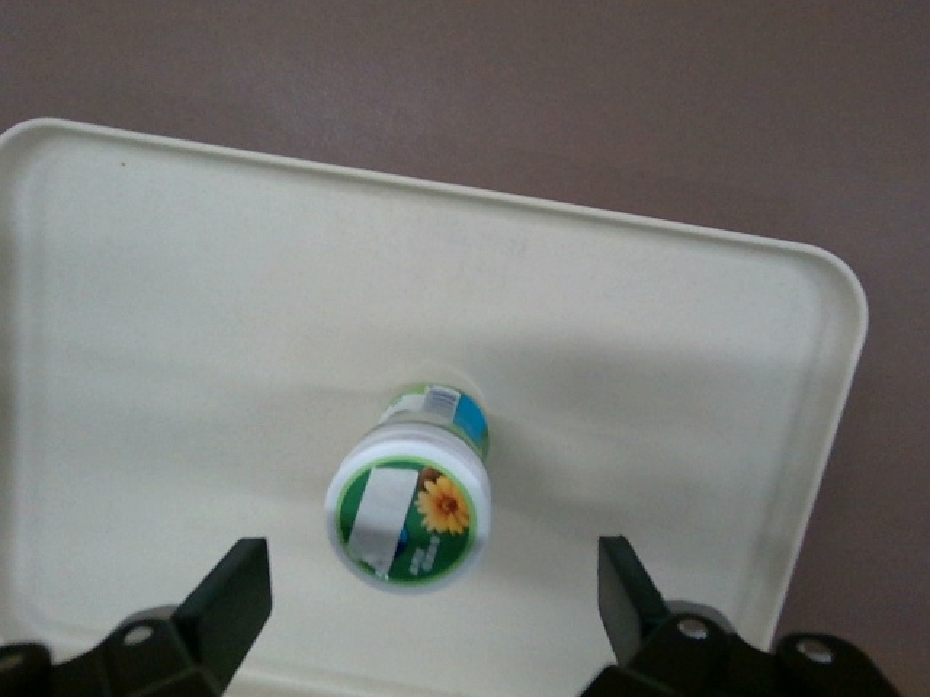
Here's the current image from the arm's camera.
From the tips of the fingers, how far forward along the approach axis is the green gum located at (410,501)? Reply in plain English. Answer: The fingertips would draw even with the green gum located at (410,501) after a forward move of 2.2 cm.
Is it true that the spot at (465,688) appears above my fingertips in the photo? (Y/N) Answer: N.
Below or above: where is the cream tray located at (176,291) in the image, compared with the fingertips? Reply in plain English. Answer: In the image, the cream tray located at (176,291) is above the fingertips.
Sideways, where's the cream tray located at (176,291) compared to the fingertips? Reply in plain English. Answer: The TCP must translate sideways to align with the cream tray located at (176,291), by 12.6 cm to the left.
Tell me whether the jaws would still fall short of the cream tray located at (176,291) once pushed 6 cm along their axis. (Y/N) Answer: Y
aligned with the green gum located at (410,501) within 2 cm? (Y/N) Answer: Y
